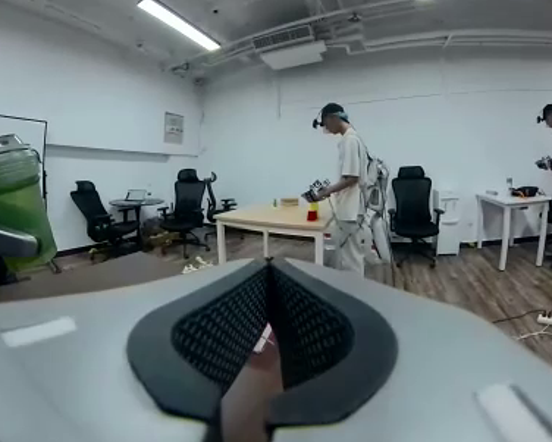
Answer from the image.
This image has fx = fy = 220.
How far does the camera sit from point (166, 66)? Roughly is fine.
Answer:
about 306 cm
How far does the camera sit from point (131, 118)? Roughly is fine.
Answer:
about 288 cm
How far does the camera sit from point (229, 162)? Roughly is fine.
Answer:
about 404 cm
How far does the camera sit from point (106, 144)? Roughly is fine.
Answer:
about 265 cm
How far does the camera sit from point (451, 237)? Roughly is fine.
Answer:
about 257 cm
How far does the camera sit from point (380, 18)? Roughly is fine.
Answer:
about 206 cm
